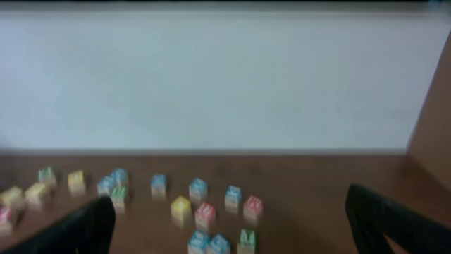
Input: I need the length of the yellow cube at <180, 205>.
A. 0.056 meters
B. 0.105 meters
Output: A. 0.056 meters
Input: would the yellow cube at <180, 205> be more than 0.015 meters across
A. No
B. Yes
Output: B. Yes
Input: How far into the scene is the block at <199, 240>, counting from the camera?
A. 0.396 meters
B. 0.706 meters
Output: A. 0.396 meters
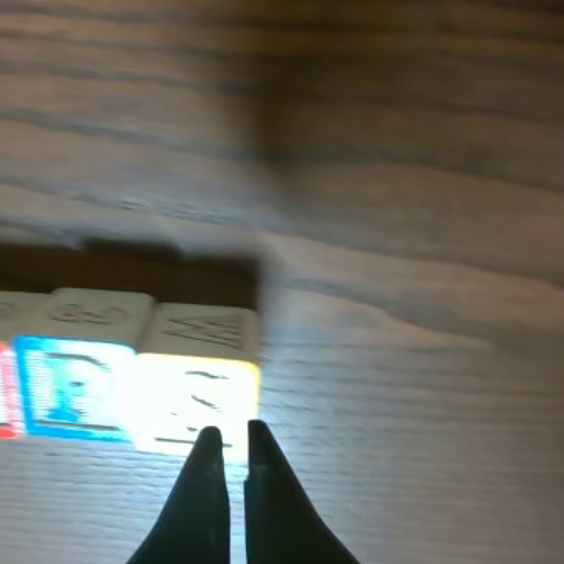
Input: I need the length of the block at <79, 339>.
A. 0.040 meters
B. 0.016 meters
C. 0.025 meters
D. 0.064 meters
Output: A. 0.040 meters
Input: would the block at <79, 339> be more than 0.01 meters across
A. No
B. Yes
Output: B. Yes
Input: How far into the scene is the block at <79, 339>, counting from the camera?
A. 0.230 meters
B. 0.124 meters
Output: B. 0.124 meters
